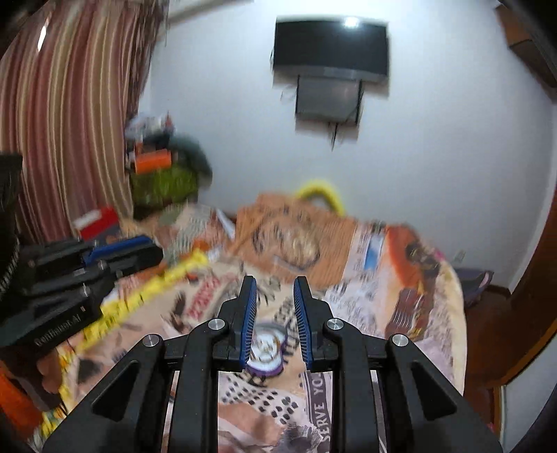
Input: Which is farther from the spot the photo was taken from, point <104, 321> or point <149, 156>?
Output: Point <149, 156> is deeper.
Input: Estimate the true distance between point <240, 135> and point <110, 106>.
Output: About 1.17 m, straight-line.
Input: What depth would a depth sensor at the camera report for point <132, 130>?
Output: That's 1.44 m.
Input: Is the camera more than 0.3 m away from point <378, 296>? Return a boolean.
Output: True
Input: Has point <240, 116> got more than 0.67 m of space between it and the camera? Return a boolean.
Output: True
